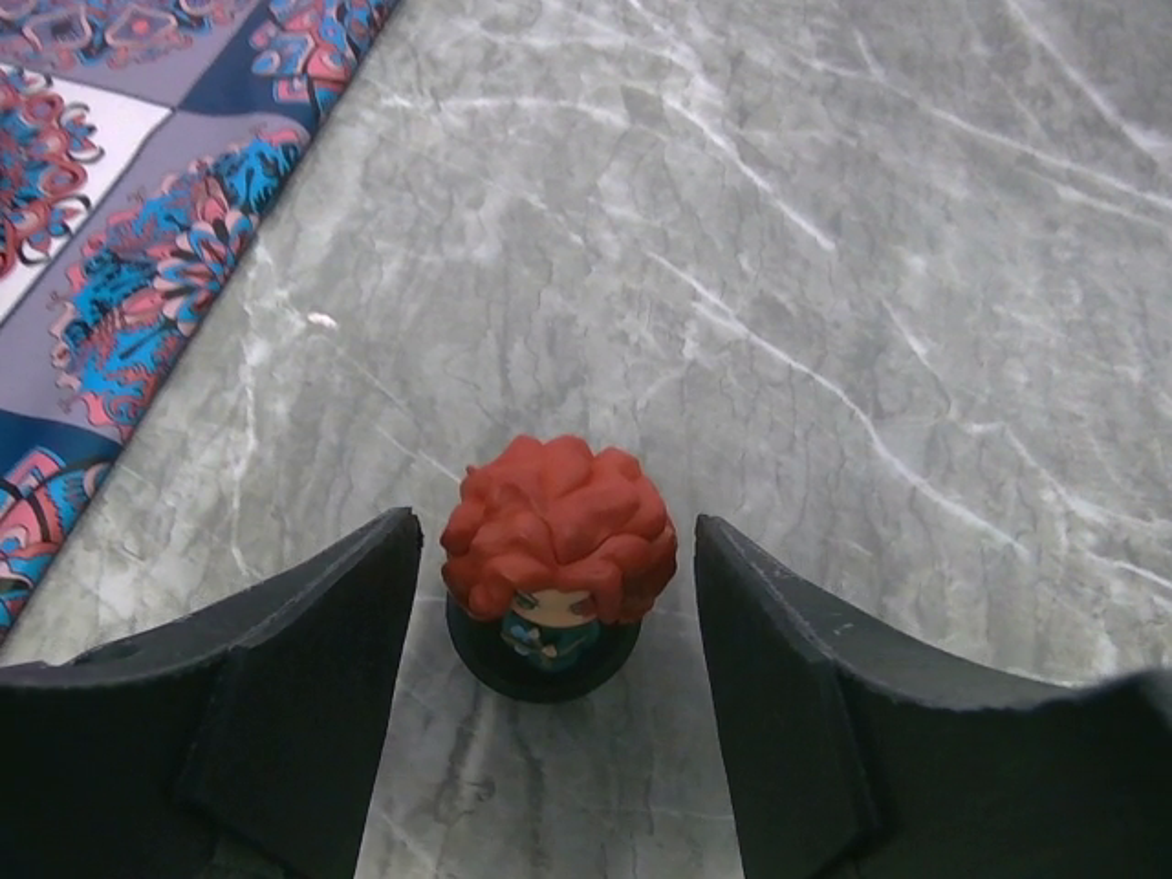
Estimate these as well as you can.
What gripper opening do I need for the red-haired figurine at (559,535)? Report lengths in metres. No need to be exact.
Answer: about 0.04m
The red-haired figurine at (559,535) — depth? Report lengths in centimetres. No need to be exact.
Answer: about 12cm
